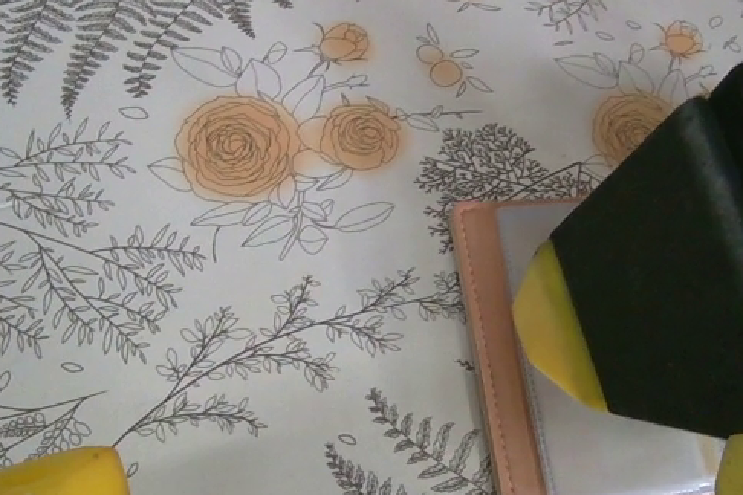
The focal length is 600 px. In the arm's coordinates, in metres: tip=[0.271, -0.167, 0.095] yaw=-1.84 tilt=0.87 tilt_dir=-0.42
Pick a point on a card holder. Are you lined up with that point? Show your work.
Card holder: at (485, 391)
Spot straight below the gripper: (370, 488)
Offset right in the picture ≈ 0.034 m
Offset up in the picture ≈ 0.027 m
Picture right, in the arm's axes = (cos(yaw), sin(yaw)) = (cos(-1.84), sin(-1.84)) = (-0.266, -0.964)
Picture up, in the arm's axes = (-sin(yaw), cos(yaw)) = (0.964, -0.266)
Move = offset right · picture right + offset up · picture up = 0.034 · (-0.266, -0.964) + 0.027 · (0.964, -0.266) = (0.017, -0.040) m
New position = tip + move = (0.271, -0.167) + (0.017, -0.040) = (0.288, -0.207) m
Distance to move = √(0.017² + (-0.040)²) = 0.043 m
Lined up (within 0.02 m)? 0.043 ≥ 0.02, so no
